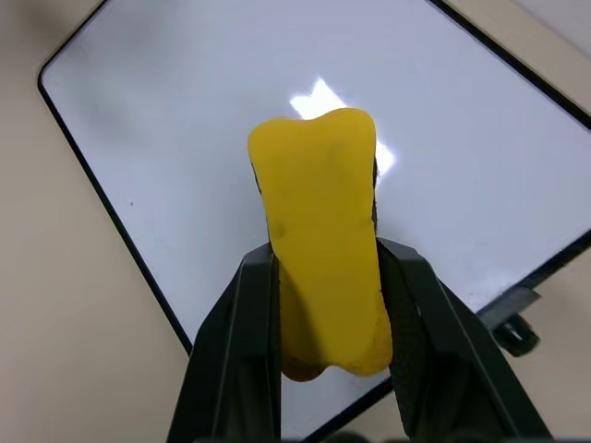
the eraser real-world length - 6.0 centimetres
the eraser depth estimate - 8.7 centimetres
gripper opening for the eraser - 2.5 centimetres
